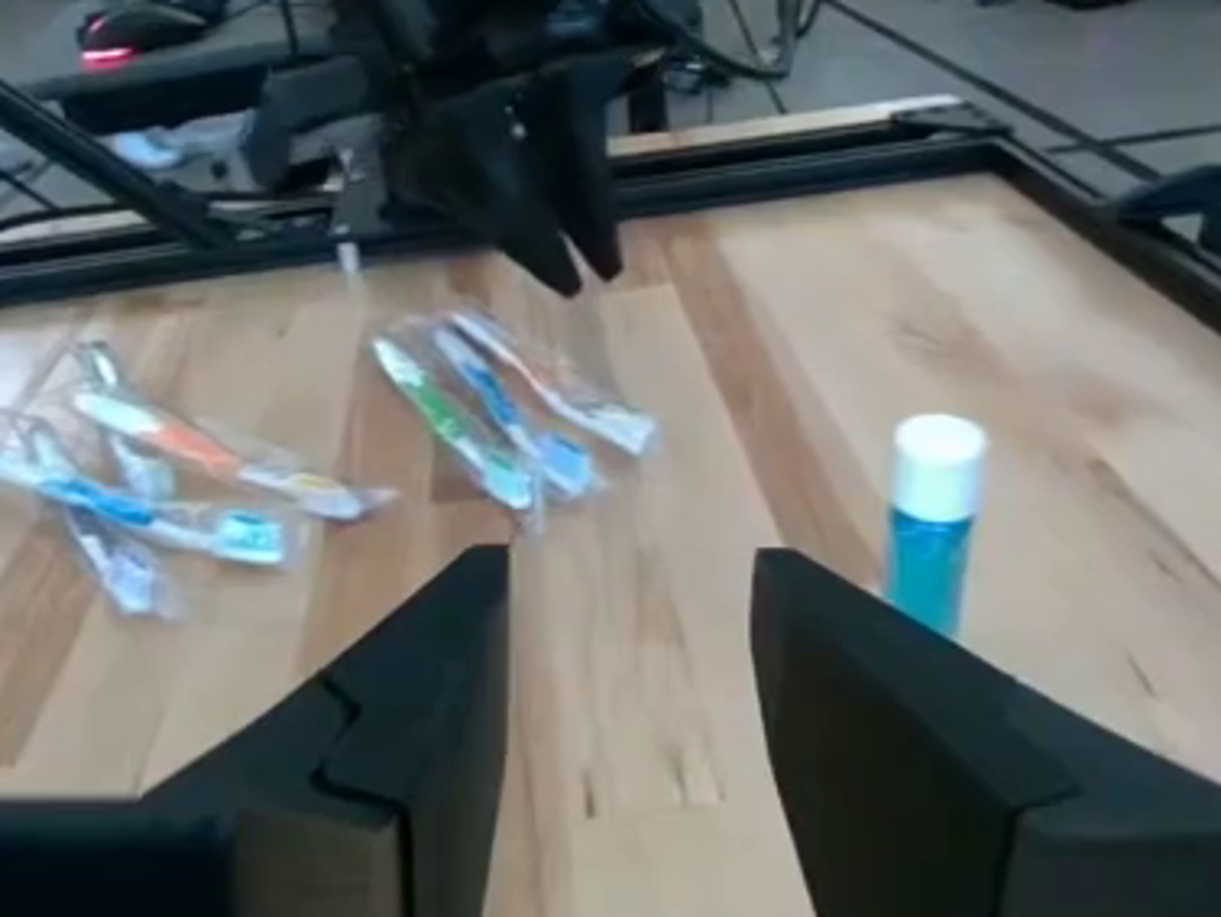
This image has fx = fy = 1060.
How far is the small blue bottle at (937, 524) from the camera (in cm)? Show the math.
Physical size ≈ 1.9 cm
Edges: (892, 522), (970, 527)
Size in pixels = √((970 - 892)² + (527 - 522)²) = 78 px
Distance = focal length × physical size / size in pixels = 1060 × 1.9 / 78 = 25.8 cm
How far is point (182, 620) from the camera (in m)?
0.389
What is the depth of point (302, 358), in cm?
56.6
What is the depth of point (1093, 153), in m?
2.894
